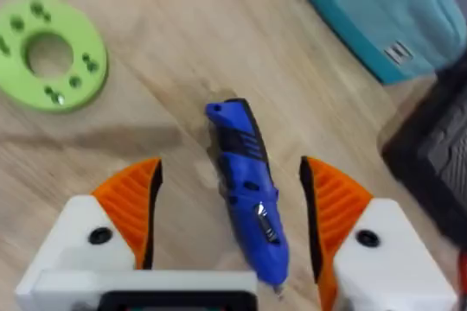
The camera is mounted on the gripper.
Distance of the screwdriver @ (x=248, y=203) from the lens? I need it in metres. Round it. Around 0.32 m.
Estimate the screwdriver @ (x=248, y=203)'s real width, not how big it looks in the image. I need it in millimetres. Approximately 54 mm.
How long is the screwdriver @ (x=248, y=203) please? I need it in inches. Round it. Somewhere around 8 in.
